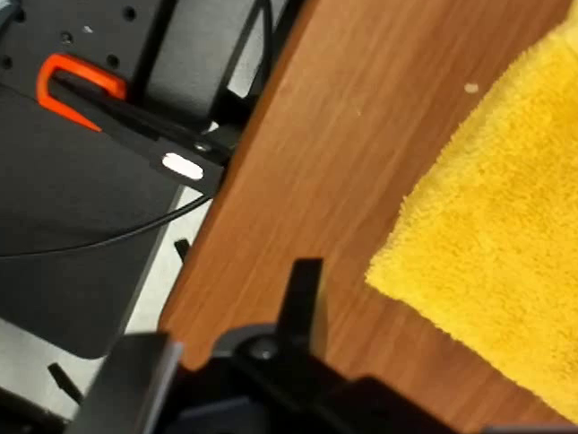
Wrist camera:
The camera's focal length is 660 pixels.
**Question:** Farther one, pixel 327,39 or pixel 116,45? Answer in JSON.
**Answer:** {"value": "pixel 116,45"}

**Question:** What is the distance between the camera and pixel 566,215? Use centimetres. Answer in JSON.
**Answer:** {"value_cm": 21.8}

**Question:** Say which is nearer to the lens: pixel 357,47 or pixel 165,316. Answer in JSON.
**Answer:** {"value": "pixel 357,47"}

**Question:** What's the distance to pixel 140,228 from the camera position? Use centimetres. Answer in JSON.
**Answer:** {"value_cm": 36.8}

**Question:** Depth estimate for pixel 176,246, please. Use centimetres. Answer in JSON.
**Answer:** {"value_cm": 38.4}

